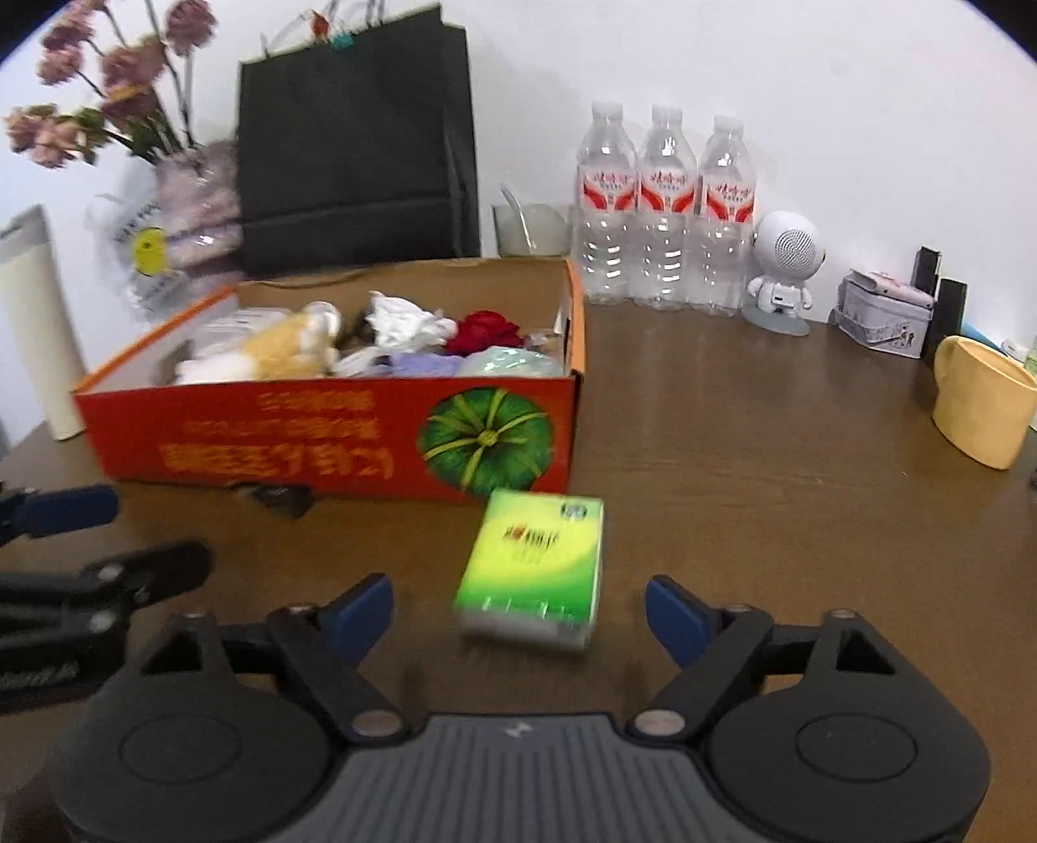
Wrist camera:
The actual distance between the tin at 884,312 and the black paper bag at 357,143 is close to 578 mm.
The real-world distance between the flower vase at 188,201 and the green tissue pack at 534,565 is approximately 555 mm.
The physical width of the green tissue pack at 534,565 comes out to 49 mm.
